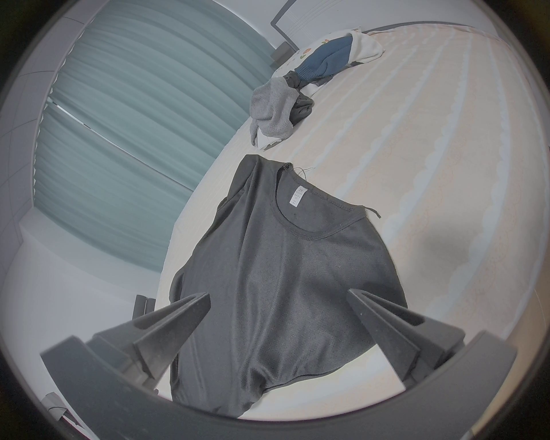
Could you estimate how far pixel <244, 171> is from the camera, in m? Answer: Around 0.352 metres.
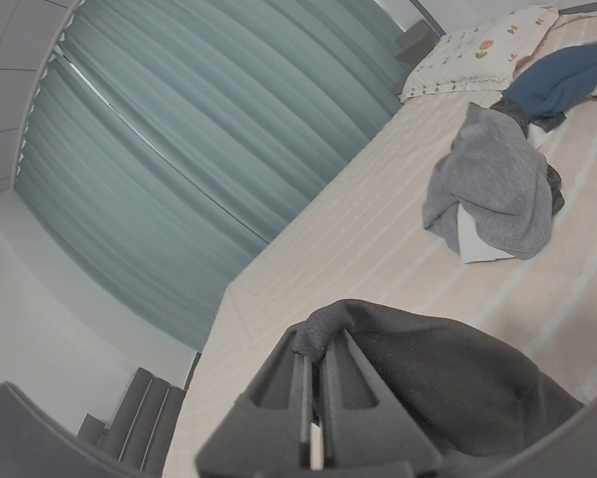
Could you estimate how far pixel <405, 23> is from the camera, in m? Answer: Around 0.888 metres.
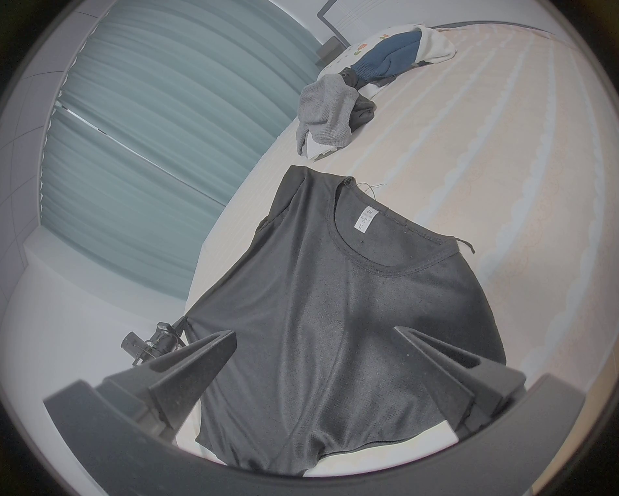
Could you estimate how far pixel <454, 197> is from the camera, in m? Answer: Around 0.127 metres.
